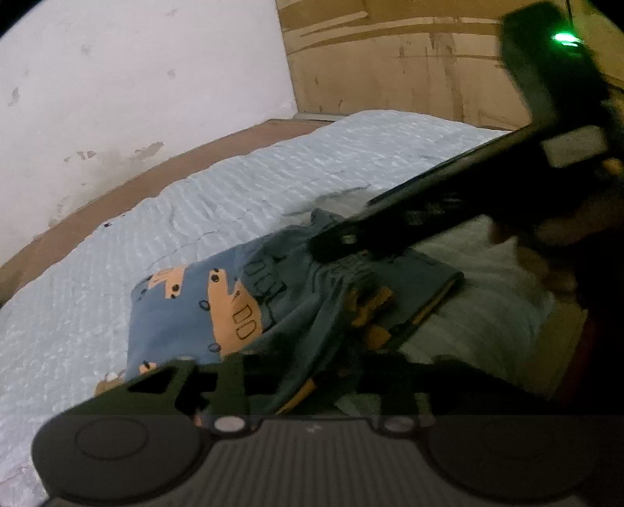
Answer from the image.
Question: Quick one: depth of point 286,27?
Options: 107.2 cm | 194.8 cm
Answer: 107.2 cm

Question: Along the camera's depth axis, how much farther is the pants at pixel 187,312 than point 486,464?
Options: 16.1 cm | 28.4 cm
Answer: 16.1 cm

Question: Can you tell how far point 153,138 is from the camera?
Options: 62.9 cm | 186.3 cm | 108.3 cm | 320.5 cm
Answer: 108.3 cm

